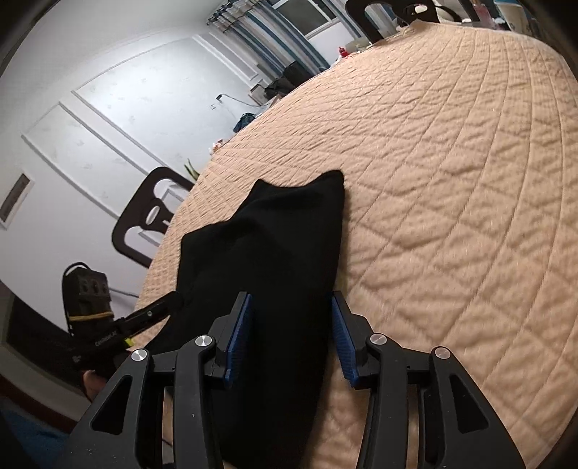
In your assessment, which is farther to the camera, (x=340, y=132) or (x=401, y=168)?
(x=340, y=132)

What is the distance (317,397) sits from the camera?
9.4 centimetres

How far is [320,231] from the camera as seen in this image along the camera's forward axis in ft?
0.466

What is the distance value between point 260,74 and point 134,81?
2.604m

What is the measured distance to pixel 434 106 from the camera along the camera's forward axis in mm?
145

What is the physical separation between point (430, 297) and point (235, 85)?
3.545m

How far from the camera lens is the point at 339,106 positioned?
0.893 ft

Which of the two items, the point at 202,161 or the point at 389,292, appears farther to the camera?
the point at 202,161

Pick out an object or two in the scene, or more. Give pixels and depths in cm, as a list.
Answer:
- quilted cover [452,180]: 10.6 cm
- pants [275,260]: 14.6 cm

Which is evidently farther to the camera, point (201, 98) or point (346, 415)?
point (201, 98)

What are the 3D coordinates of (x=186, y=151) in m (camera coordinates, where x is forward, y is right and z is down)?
(1.830, -0.962, -0.861)

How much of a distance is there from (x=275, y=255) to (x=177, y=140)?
2155mm

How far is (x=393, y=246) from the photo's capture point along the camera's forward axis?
11.7 cm

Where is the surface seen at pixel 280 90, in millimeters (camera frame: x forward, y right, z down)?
(3031, -110, -2477)

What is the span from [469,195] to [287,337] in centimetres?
13.2

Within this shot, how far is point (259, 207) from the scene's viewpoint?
186 millimetres

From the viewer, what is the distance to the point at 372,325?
10.2 centimetres

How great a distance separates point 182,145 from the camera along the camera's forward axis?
5.939ft
